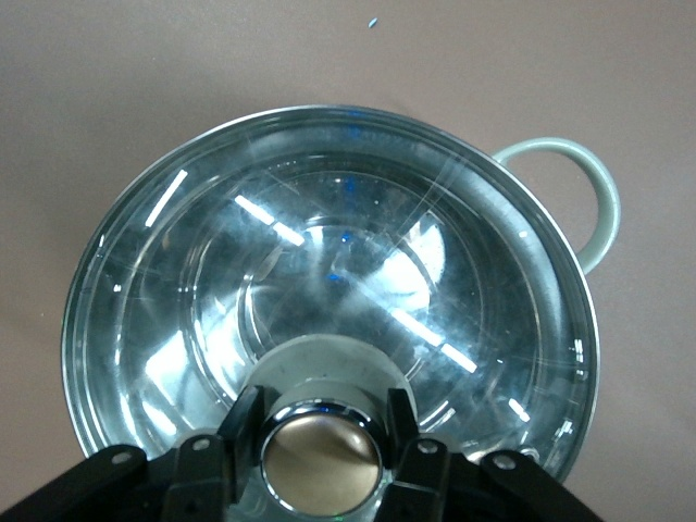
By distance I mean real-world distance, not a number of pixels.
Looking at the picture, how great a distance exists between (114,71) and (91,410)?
0.23 m

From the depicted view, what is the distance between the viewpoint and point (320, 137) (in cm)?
17.8

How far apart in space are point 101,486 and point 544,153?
30.8 cm

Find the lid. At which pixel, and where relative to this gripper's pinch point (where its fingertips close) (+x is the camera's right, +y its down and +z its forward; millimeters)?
[327,262], offset (-4, -64, 90)

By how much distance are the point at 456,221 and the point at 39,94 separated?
30.1 cm

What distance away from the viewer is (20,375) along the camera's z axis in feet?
1.11

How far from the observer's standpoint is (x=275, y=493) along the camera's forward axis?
0.449 ft

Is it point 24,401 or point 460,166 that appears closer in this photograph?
point 460,166

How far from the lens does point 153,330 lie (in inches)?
8.50

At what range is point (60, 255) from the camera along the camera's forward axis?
318 mm

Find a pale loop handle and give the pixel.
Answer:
(609, 200)

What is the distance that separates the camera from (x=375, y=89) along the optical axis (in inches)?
11.42

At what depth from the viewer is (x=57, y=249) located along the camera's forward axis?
31.7cm

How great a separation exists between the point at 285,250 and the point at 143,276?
0.08 m

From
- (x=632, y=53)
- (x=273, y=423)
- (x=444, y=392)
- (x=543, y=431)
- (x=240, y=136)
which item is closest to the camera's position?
(x=273, y=423)

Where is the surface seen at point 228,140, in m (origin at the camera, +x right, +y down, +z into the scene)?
(-0.050, -0.051, 0.172)

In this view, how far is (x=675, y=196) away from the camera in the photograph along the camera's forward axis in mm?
302

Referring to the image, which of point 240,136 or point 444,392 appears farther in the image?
point 444,392

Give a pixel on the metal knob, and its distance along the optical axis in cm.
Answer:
(321,462), 13.4 cm

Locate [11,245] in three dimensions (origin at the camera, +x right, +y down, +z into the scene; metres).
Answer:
(-0.258, -0.016, 0.316)
